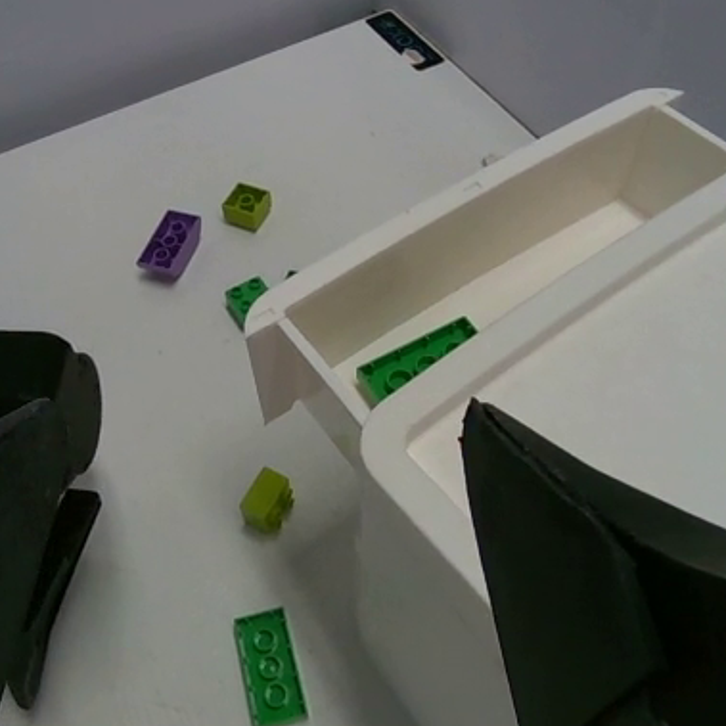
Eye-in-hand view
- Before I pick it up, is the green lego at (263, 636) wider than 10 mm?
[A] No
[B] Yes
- B
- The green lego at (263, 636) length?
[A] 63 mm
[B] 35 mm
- A
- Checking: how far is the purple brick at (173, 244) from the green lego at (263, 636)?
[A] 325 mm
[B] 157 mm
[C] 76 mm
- A
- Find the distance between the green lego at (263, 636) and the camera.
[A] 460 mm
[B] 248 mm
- A
